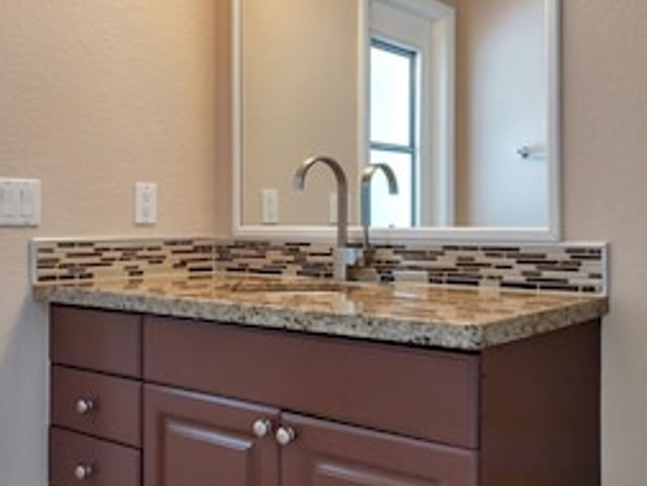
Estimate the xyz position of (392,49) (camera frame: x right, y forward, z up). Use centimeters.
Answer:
(19, 182, 50)

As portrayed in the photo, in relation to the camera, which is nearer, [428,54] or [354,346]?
[354,346]

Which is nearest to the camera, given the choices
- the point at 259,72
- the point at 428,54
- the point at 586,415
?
the point at 586,415

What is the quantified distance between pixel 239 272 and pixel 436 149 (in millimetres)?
761

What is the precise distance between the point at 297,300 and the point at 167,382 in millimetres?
323

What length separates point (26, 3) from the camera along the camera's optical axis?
5.96ft

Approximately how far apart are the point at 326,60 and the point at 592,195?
2.88 ft

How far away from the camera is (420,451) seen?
113cm

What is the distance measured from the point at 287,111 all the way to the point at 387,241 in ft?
1.73

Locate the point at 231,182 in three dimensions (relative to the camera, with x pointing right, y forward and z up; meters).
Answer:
(-0.26, 2.19, 0.18)

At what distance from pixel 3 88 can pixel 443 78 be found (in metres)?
1.04

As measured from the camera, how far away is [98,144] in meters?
1.95

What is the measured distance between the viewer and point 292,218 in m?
2.06

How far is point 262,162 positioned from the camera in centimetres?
212

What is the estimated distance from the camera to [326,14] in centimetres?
198

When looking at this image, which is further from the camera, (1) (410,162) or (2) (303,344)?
(1) (410,162)

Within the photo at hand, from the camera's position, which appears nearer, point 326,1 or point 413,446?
point 413,446

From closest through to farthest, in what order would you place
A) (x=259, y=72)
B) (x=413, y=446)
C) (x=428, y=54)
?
1. (x=413, y=446)
2. (x=428, y=54)
3. (x=259, y=72)

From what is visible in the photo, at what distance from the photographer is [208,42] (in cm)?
222

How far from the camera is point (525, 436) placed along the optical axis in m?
1.19

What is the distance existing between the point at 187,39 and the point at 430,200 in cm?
93

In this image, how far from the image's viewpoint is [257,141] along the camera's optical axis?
213 cm

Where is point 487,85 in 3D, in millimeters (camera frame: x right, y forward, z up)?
(387, 1614, 366)
